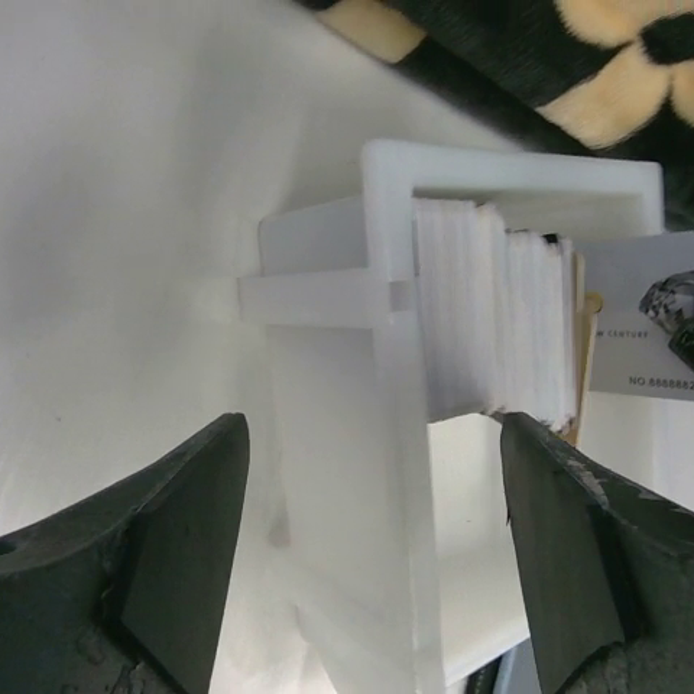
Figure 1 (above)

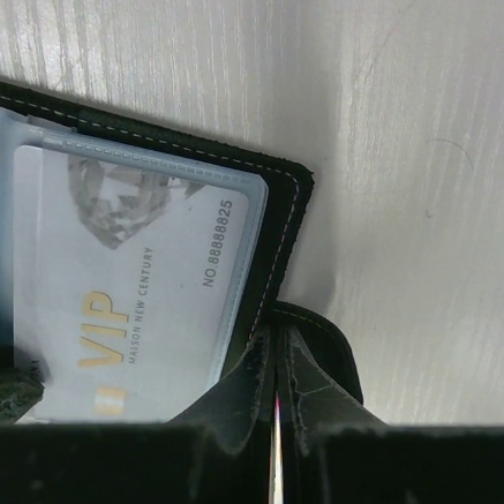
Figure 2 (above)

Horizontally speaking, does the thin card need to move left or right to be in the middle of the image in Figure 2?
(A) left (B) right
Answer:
B
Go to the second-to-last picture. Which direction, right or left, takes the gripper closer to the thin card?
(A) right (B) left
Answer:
A
